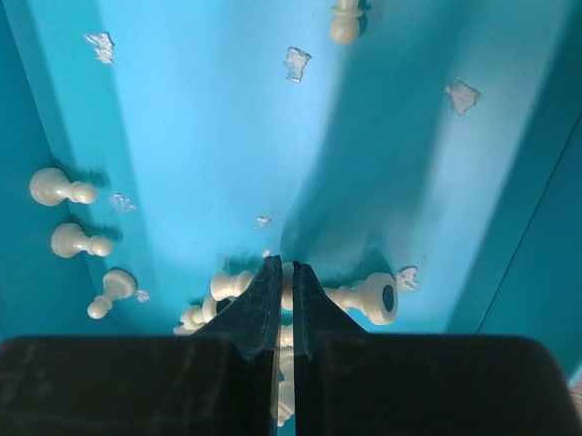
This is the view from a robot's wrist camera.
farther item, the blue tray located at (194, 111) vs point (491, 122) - The blue tray located at (194, 111).
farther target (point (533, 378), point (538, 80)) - Point (538, 80).
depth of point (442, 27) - 10.4 centimetres.
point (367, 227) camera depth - 14.4 centimetres.
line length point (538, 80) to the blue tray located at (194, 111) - 10.5 centimetres.
